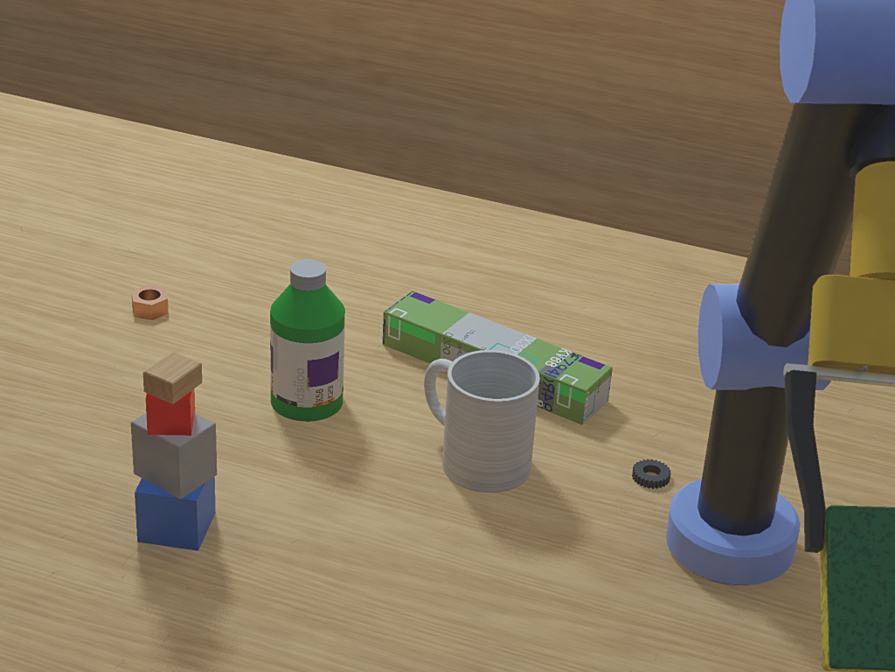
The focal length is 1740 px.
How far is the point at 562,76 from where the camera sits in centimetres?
197.7

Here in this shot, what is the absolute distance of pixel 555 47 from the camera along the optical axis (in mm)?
1962

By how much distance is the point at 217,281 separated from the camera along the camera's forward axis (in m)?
1.691

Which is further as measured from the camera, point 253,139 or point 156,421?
point 253,139

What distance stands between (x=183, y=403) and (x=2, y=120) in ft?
2.621

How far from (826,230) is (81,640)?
1.966 ft

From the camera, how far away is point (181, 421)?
51.14 inches

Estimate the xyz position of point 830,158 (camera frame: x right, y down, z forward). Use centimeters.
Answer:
(24.1, -11.1, 109.6)

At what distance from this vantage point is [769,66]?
1.882m

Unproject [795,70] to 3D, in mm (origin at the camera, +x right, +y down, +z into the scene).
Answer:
(212, -161, 1057)

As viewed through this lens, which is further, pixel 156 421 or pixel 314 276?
pixel 314 276

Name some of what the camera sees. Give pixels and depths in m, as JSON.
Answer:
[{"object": "block", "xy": [172, 377], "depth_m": 1.278}]

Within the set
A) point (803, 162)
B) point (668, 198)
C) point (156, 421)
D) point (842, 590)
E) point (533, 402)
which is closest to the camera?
point (842, 590)

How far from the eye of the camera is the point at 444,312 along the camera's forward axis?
5.225ft

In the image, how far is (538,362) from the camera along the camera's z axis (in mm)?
1530

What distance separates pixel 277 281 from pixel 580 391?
358 mm

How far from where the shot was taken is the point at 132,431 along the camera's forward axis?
1322 mm

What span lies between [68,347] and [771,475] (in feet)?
2.138
